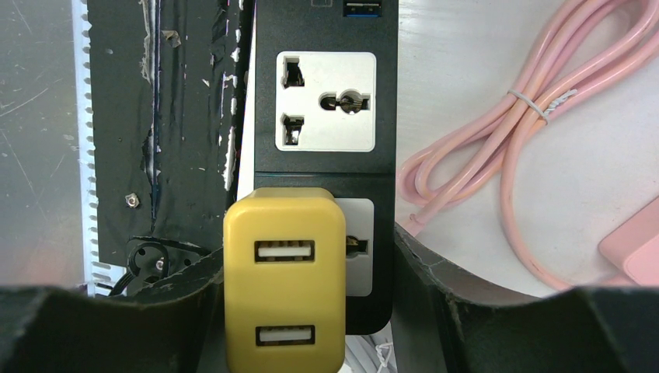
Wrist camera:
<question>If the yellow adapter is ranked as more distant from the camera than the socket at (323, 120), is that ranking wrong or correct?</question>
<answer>wrong</answer>
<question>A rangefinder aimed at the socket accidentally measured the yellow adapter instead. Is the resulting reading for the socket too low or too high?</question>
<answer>too low</answer>
